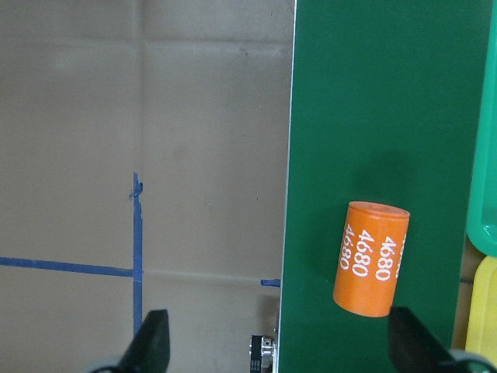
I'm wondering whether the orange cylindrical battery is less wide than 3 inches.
yes
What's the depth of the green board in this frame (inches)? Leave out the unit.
11.3
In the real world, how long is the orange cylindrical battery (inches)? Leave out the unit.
3.3
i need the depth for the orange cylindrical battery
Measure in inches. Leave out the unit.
10.4
